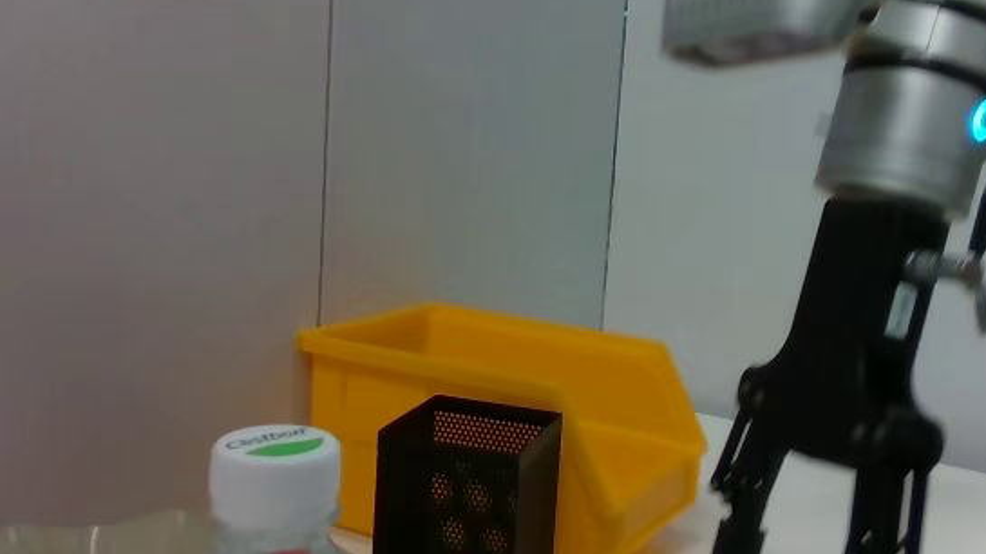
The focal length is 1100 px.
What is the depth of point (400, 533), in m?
0.520
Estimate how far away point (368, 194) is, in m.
0.701
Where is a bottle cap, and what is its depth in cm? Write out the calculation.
Pixel: (275, 473)
Opposite edges: (210, 477), (339, 477)
Apparent size = 339 - 210 = 129 px
Physical size ≈ 3.1 cm
Distance = focal length * physical size / apparent size = 1100 * 3.1 / 129 = 26.4 cm
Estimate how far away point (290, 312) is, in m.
0.652
